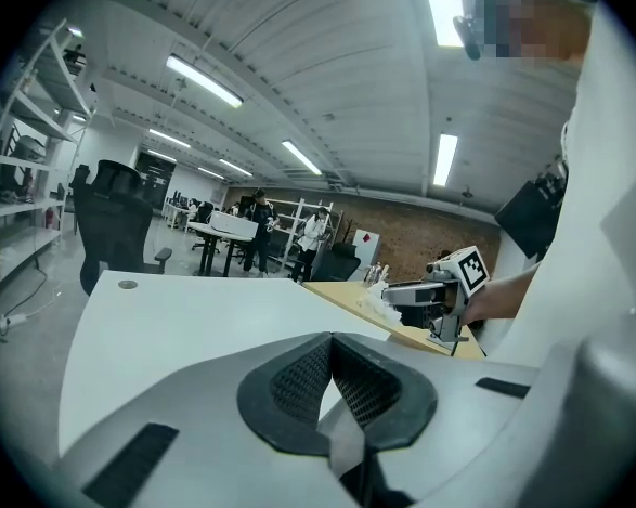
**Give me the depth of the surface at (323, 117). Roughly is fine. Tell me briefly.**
The surface at (323, 117) appears at a camera distance of 212 centimetres.

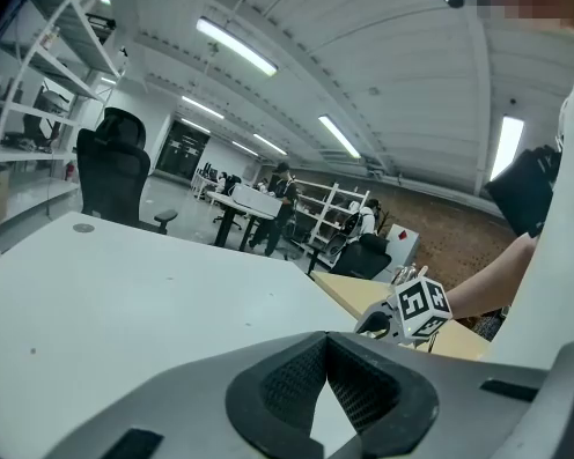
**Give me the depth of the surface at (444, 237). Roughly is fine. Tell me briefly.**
The surface at (444, 237) appears at a camera distance of 243 centimetres.

